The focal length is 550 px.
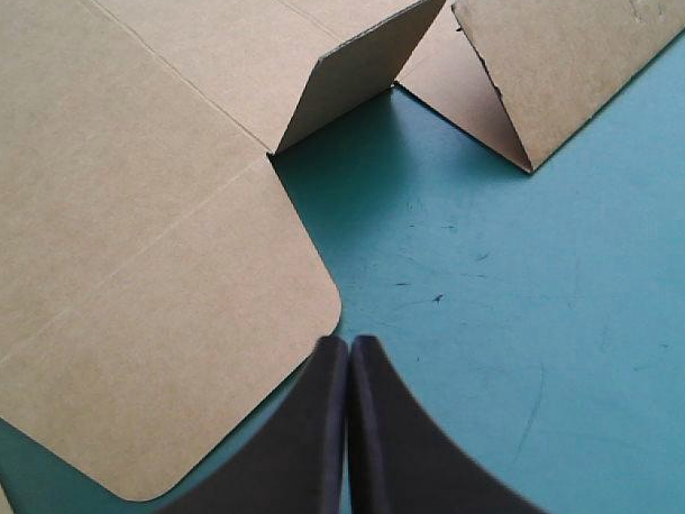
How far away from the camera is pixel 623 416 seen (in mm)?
242

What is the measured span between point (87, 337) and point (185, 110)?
0.14 m

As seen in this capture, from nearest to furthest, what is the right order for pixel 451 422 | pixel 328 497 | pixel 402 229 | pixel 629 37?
1. pixel 328 497
2. pixel 451 422
3. pixel 402 229
4. pixel 629 37

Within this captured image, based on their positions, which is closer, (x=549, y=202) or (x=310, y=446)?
(x=310, y=446)

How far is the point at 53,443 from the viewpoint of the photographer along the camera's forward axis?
0.785ft

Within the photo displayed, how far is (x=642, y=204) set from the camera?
0.29 meters

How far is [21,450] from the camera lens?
0.24 meters

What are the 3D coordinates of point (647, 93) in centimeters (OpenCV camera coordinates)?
(18.2, -9.8, 33.1)

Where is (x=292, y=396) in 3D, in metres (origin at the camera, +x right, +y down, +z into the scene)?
(-0.008, 0.023, 0.093)

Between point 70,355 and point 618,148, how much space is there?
30.3 centimetres

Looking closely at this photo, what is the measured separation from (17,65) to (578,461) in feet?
1.26

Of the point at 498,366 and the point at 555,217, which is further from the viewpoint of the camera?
the point at 555,217

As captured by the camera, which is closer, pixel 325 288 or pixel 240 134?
pixel 325 288

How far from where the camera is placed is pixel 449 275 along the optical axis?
27.6cm

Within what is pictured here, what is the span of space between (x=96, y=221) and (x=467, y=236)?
19.4cm

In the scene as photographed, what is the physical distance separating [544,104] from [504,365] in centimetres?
14.5

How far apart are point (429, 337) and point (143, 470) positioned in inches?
5.30

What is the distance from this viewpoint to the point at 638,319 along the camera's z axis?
263mm

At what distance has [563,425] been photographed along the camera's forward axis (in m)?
0.24

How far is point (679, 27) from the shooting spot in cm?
35.7

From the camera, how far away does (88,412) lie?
0.804 ft

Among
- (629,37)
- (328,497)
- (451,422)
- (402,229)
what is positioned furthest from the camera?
(629,37)

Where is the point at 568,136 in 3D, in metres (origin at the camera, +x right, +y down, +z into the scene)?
(0.128, -0.068, 0.313)
